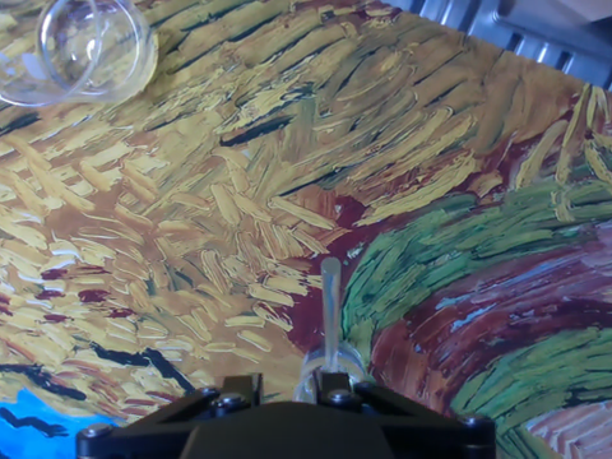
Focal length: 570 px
what depth is the rod seen at (330, 306) at
(in centimetres)
48.5 cm
Can you tell how far the spot at pixel (508, 184) is from the camera in centimetres?
46.1 cm
What is the depth value of the spot at pixel (565, 205) in centimetres?
46.2 cm
